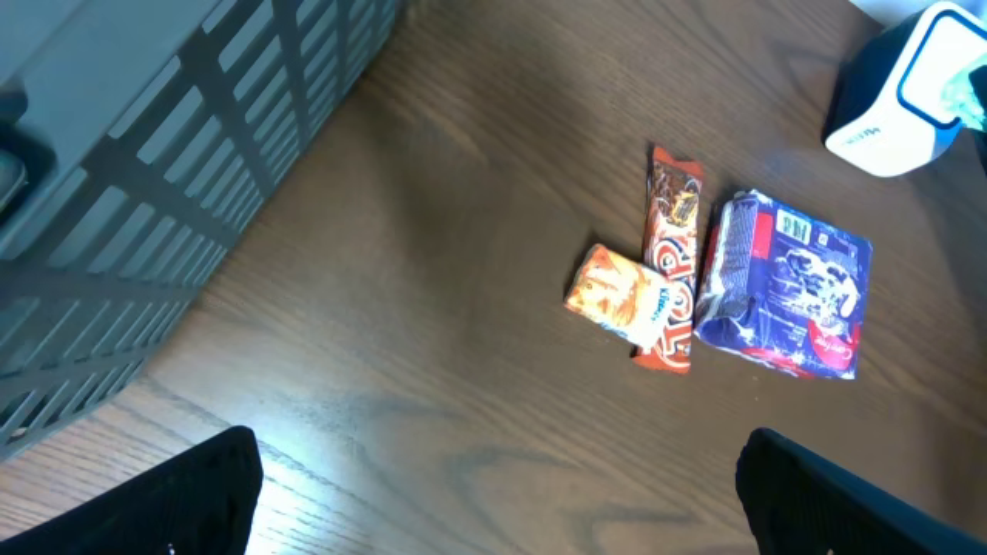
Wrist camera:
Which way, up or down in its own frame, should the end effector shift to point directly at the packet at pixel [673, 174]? down
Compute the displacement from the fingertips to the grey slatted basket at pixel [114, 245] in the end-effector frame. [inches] left by 5.2, up by 0.3, forward by 3.5
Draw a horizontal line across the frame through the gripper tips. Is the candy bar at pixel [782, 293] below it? No
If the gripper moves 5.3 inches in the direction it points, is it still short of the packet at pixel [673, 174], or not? Yes
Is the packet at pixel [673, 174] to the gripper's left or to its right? right
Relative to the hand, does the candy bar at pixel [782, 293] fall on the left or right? right
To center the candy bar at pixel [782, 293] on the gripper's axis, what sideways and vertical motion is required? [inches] right by 8.5, down by 4.1
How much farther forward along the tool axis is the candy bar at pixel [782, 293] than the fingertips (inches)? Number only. 10.4
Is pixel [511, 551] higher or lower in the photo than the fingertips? Lower
